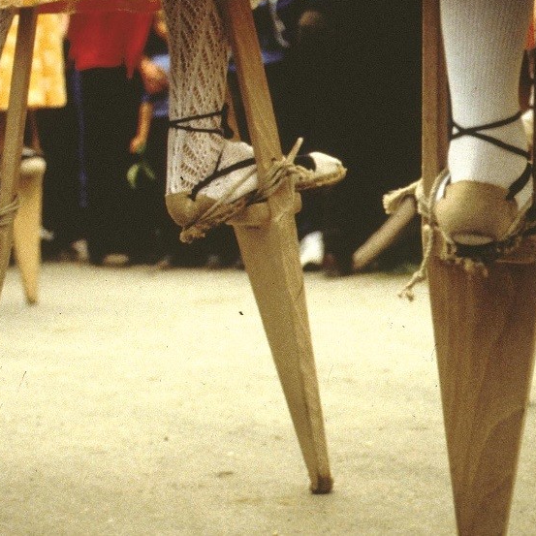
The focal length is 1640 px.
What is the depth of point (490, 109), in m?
1.72
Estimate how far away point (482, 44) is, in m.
1.72
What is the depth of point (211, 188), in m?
2.19
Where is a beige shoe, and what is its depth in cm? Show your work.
Location: (242, 186)
Edge pixels: (166, 209), (338, 160)
Size in pixels = sqrt((338 - 166)^2 + (209 - 160)^2) = 179 px
Real size: about 24.0 cm
Depth = focal length * real size / size in pixels = 1640 * 24.0 / 179 = 219.9 cm
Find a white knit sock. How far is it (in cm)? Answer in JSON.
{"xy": [486, 31], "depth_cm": 171.6}
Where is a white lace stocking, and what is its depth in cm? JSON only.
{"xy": [195, 83], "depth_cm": 226.3}
